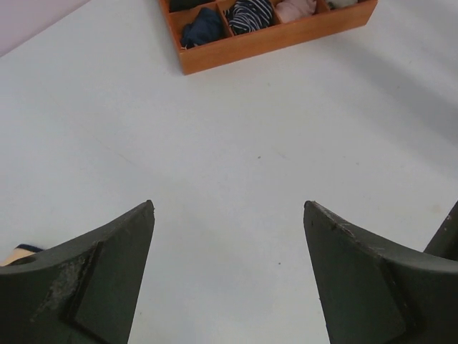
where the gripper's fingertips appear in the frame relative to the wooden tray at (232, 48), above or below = below
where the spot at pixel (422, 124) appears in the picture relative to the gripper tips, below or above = above
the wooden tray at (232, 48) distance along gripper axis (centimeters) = 36
